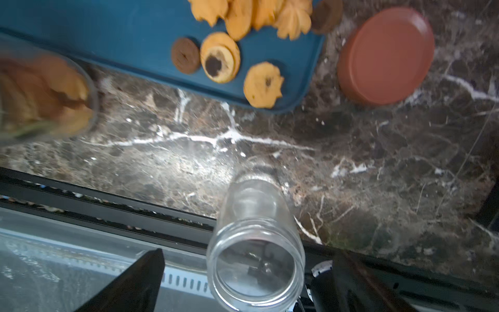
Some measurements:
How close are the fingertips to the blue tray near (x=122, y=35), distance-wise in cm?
23.9

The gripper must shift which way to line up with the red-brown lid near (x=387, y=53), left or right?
right

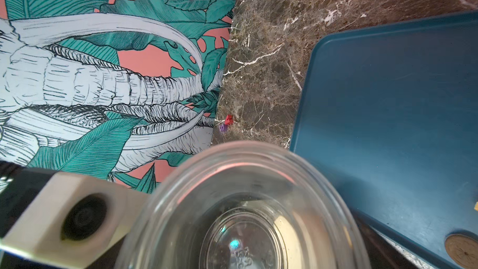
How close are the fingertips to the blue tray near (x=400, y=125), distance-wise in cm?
25.6

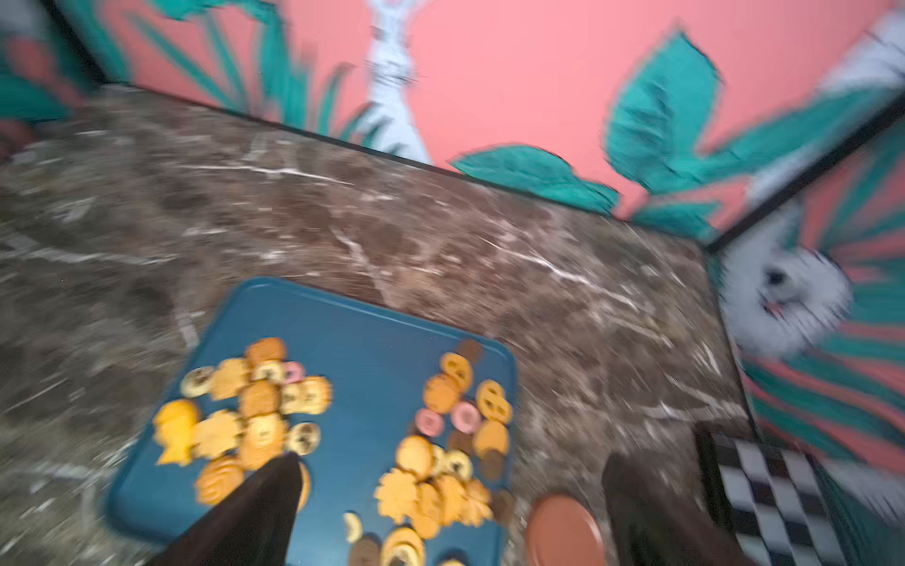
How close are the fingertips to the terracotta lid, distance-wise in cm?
32.4

